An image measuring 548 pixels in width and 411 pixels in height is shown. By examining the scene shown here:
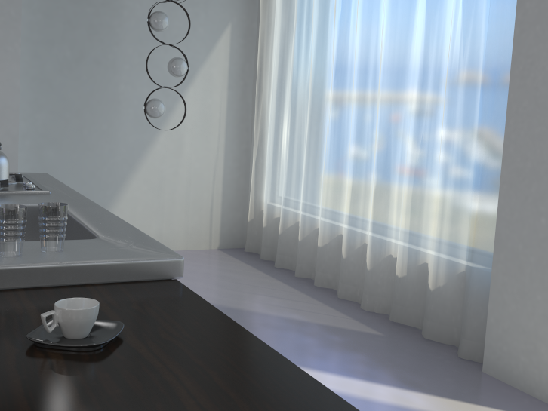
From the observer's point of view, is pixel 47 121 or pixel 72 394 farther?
pixel 47 121

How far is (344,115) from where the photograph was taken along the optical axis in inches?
194

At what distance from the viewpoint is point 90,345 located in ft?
3.83

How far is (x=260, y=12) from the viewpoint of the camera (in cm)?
602

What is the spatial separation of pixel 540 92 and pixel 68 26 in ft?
12.9

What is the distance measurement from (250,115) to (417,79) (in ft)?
8.47

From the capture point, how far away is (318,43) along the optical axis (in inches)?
203

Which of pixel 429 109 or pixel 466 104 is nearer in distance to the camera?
pixel 466 104

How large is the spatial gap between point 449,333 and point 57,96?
3.68 metres

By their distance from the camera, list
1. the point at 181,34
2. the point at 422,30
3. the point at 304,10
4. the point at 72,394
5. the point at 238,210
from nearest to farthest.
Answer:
the point at 72,394 < the point at 422,30 < the point at 304,10 < the point at 181,34 < the point at 238,210

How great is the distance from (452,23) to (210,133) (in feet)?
9.70

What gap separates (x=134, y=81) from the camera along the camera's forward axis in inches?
231

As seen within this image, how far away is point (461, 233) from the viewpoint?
3.87m

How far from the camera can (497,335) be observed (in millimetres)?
3487

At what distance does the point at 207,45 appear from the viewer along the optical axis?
20.1 feet

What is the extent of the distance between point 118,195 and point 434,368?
338cm

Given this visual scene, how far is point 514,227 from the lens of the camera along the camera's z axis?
11.1 ft

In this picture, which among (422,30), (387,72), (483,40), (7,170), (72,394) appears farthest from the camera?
(387,72)

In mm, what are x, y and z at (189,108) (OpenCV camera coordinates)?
(-771, -894, 6133)

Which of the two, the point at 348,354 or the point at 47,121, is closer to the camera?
the point at 348,354

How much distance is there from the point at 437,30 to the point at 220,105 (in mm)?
2719

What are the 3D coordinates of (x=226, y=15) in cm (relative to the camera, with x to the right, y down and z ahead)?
(-44, -176, 616)

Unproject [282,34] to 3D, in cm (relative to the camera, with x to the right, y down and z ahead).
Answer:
(7, -147, 571)
